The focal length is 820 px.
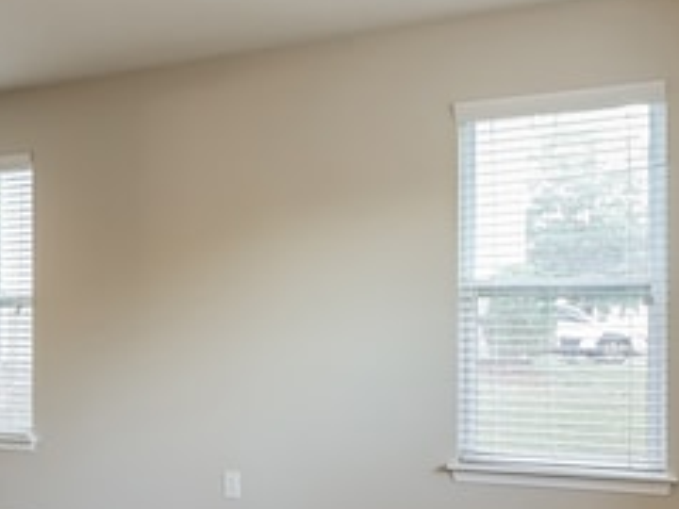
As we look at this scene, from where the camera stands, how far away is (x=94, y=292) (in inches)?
174

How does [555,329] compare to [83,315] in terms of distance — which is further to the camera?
[83,315]

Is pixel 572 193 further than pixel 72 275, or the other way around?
pixel 72 275

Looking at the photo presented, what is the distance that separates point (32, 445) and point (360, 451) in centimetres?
196

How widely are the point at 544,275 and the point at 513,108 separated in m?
0.74

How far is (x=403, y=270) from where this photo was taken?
12.7 feet

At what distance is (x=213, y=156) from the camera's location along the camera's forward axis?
4.27 metres

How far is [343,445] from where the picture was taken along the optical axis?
390 cm

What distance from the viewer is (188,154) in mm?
4319

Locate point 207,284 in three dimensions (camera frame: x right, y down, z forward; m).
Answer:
(-0.70, 0.17, 4.21)

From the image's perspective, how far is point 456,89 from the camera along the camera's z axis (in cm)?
389

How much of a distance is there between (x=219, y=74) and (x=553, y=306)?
6.63 feet

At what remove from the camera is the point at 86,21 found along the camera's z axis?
3758 millimetres

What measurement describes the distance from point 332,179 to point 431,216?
52 centimetres

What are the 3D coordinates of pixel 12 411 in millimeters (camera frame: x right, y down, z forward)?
(-1924, 921, 4549)

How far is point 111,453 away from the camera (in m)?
4.30

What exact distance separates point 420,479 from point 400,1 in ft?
6.91

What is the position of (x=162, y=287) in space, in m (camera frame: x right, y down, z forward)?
(-0.95, 0.18, 4.29)

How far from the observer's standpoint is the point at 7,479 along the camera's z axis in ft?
14.8

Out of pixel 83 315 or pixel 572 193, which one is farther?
pixel 83 315

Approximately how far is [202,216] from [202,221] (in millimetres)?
29
